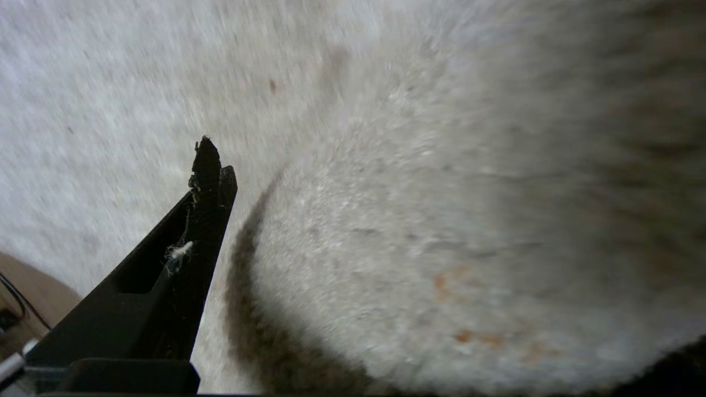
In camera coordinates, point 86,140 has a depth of 0.30 metres.
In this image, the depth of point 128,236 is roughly 0.35 metres.
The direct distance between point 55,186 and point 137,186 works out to 0.16 metres.
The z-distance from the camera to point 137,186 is 0.30 metres.
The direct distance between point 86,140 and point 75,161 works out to 0.04 metres.
